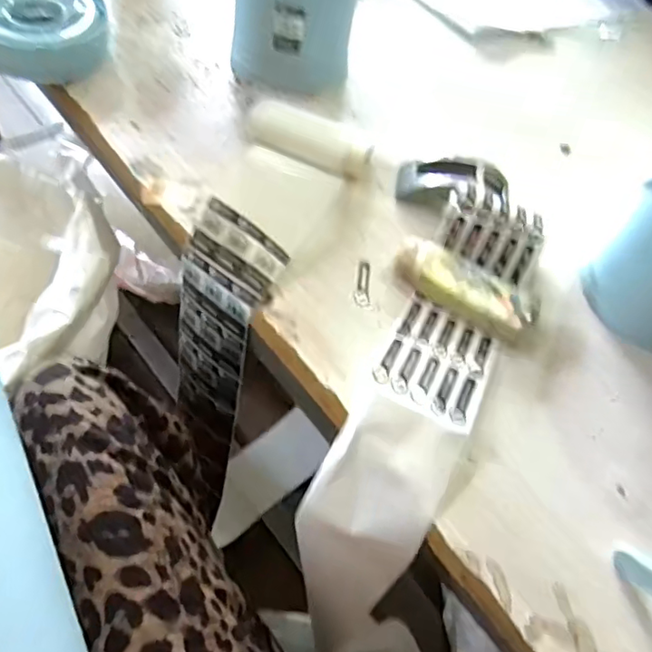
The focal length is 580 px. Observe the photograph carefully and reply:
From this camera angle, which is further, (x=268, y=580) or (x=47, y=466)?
(x=268, y=580)

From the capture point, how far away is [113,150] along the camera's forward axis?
2.027ft

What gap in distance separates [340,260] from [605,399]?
286 millimetres

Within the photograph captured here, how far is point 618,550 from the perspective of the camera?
0.457 meters

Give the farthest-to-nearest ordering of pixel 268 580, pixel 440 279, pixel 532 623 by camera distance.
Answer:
pixel 268 580, pixel 440 279, pixel 532 623

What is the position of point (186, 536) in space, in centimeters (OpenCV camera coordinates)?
(-11.8, 17.8, 49.0)

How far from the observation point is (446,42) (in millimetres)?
833

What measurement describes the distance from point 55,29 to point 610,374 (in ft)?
2.347

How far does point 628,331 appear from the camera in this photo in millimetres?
573

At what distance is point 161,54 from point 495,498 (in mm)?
643

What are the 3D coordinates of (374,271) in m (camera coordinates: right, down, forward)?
(0.050, -0.056, 0.586)

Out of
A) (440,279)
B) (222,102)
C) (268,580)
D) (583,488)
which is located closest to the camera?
(583,488)

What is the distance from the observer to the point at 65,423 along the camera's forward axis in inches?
18.80

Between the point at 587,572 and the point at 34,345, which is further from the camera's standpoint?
the point at 34,345

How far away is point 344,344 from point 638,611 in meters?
0.312

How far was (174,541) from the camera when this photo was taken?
1.553 feet

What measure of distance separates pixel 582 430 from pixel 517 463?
7.9 cm

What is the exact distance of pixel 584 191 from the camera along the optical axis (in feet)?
2.260

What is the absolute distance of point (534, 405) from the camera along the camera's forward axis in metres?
0.525

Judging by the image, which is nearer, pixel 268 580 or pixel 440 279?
pixel 440 279

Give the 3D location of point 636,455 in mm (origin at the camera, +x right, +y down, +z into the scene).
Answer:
(278, 116, 516)

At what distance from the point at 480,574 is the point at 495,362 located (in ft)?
0.627

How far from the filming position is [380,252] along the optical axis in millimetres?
598
